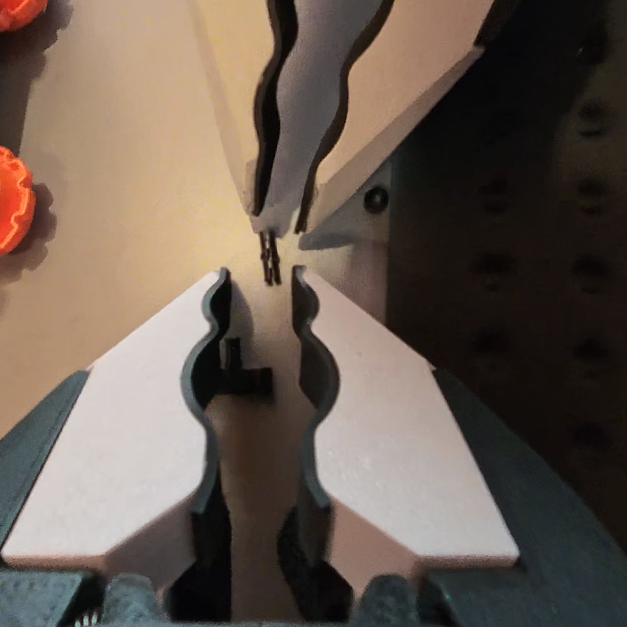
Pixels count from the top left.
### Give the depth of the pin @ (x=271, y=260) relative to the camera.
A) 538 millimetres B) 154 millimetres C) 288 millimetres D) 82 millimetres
B) 154 millimetres

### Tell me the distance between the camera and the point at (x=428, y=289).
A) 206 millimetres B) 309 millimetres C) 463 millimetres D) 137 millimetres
D) 137 millimetres

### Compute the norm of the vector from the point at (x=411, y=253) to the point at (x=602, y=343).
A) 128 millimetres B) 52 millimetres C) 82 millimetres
B) 52 millimetres

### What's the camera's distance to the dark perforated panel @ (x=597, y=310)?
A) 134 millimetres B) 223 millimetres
A) 134 millimetres

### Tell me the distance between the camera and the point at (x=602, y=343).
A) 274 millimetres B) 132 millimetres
B) 132 millimetres

